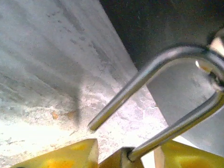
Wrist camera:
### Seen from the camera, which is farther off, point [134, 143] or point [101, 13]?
point [134, 143]

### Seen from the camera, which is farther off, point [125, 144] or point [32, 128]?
point [125, 144]

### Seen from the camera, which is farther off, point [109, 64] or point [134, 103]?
point [134, 103]

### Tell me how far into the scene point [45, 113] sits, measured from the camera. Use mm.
83 millimeters

